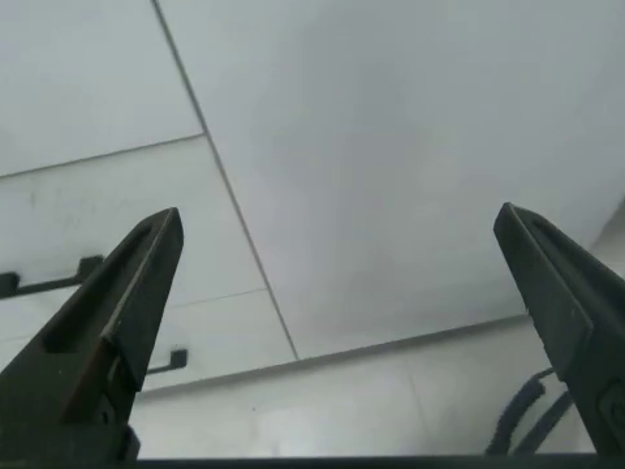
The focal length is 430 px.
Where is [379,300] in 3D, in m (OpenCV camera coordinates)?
(0.083, 0.083, 0.536)

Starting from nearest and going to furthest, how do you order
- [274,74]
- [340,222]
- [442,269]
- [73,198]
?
[274,74] → [73,198] → [340,222] → [442,269]

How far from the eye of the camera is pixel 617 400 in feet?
0.252

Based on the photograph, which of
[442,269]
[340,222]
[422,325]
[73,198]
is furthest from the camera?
[422,325]

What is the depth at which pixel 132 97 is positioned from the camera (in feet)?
0.859

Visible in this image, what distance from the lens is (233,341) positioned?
0.558 metres

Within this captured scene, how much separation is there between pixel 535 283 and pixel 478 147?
276mm

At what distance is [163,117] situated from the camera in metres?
0.277

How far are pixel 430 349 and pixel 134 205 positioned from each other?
0.568 metres

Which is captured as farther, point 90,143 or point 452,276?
point 452,276

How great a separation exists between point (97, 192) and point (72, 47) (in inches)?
4.51

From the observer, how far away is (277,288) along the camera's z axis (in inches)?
18.46

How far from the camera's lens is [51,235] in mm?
345

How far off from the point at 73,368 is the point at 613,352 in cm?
9.8

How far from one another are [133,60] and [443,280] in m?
0.418

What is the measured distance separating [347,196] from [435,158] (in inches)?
3.14

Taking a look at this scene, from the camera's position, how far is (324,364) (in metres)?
0.734

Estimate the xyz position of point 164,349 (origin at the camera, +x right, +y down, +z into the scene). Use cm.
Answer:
(-19.1, 14.9, 54.2)

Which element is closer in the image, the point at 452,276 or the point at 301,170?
the point at 301,170

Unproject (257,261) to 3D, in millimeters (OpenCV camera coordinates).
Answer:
(-56, 27, 423)

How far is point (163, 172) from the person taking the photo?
313 millimetres

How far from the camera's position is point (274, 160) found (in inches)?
12.70

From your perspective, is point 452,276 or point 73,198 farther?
point 452,276
